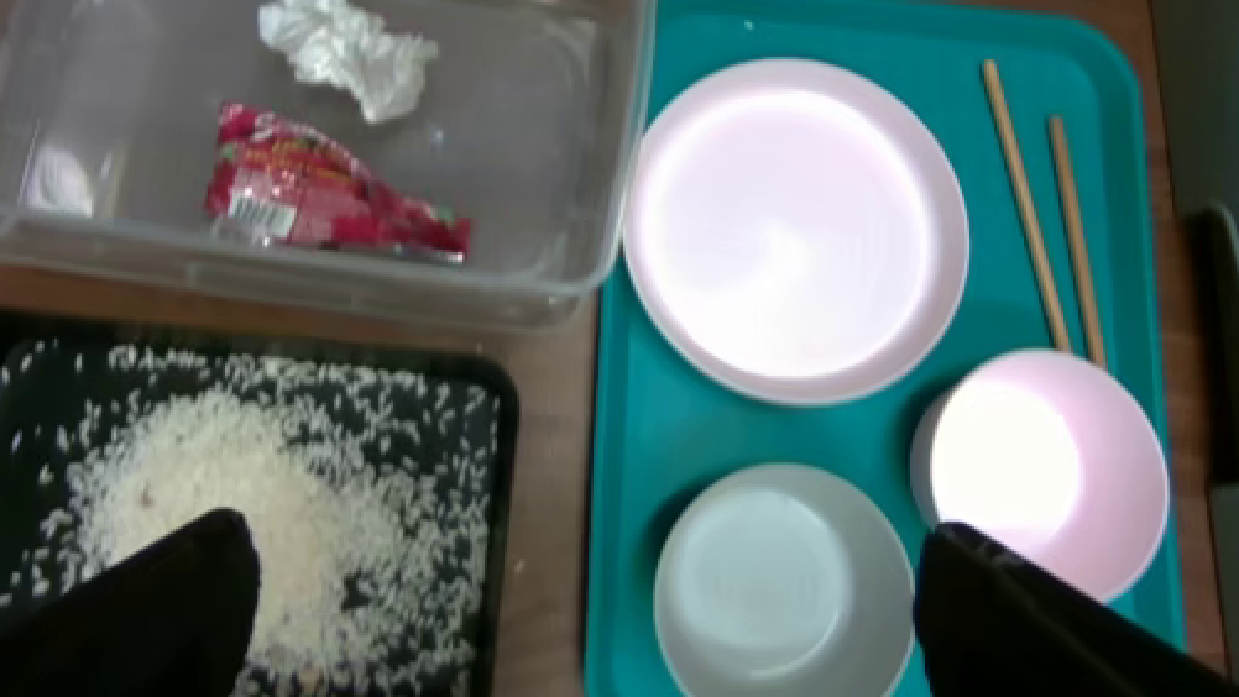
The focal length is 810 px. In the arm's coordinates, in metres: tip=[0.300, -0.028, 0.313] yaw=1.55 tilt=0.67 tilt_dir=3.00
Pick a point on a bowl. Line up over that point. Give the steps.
Bowl: at (1037, 463)
Going straight down, the gripper lands at: (527, 469)
Offset right in the picture ≈ 0.263 m
Offset up in the picture ≈ 0.004 m
Picture right, in the arm's axes = (cos(yaw), sin(yaw)) = (cos(1.55), sin(1.55)) = (0.021, 1.000)
Picture up, in the arm's axes = (-sin(yaw), cos(yaw)) = (-1.000, 0.021)
Move = offset right · picture right + offset up · picture up = 0.263 · (0.021, 1.000) + 0.004 · (-1.000, 0.021) = (0.002, 0.263) m
Target = tip + move = (0.300, -0.028) + (0.002, 0.263) = (0.302, 0.235) m
Distance to move = √(0.002² + 0.263²) = 0.263 m
Lined up before the move (within 0.02 m)? 0.263 ≥ 0.02, so no
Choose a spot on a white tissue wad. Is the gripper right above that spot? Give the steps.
White tissue wad: at (332, 40)
Going straight down, the gripper lands at: (527, 469)
Offset right in the picture ≈ -0.101 m
Offset up in the picture ≈ 0.203 m
Picture right, in the arm's axes = (cos(yaw), sin(yaw)) = (cos(1.55), sin(1.55)) = (0.021, 1.000)
Picture up, in the arm's axes = (-sin(yaw), cos(yaw)) = (-1.000, 0.021)
Move = offset right · picture right + offset up · picture up = -0.101 · (0.021, 1.000) + 0.203 · (-1.000, 0.021) = (-0.205, -0.097) m
Target = tip + move = (0.300, -0.028) + (-0.205, -0.097) = (0.095, -0.125) m
Distance to move = √((-0.205)² + (-0.097)²) = 0.227 m
Lined up (within 0.02 m)? 0.227 ≥ 0.02, so no
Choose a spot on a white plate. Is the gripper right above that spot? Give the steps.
White plate: at (795, 243)
Going straight down, the gripper lands at: (527, 469)
Offset right in the picture ≈ 0.141 m
Offset up in the picture ≈ 0.120 m
Picture right, in the arm's axes = (cos(yaw), sin(yaw)) = (cos(1.55), sin(1.55)) = (0.021, 1.000)
Picture up, in the arm's axes = (-sin(yaw), cos(yaw)) = (-1.000, 0.021)
Move = offset right · picture right + offset up · picture up = 0.141 · (0.021, 1.000) + 0.120 · (-1.000, 0.021) = (-0.117, 0.144) m
Target = tip + move = (0.300, -0.028) + (-0.117, 0.144) = (0.183, 0.116) m
Distance to move = √((-0.117)² + 0.144²) = 0.186 m
Lined up (within 0.02 m)? 0.186 ≥ 0.02, so no
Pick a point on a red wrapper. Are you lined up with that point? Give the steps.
Red wrapper: at (295, 191)
Going straight down, the gripper lands at: (527, 469)
Offset right in the picture ≈ -0.120 m
Offset up in the picture ≈ 0.135 m
Picture right, in the arm's axes = (cos(yaw), sin(yaw)) = (cos(1.55), sin(1.55)) = (0.021, 1.000)
Picture up, in the arm's axes = (-sin(yaw), cos(yaw)) = (-1.000, 0.021)
Move = offset right · picture right + offset up · picture up = -0.120 · (0.021, 1.000) + 0.135 · (-1.000, 0.021) = (-0.138, -0.117) m
Target = tip + move = (0.300, -0.028) + (-0.138, -0.117) = (0.162, -0.145) m
Distance to move = √((-0.138)² + (-0.117)²) = 0.181 m
Lined up (within 0.02 m)? 0.181 ≥ 0.02, so no
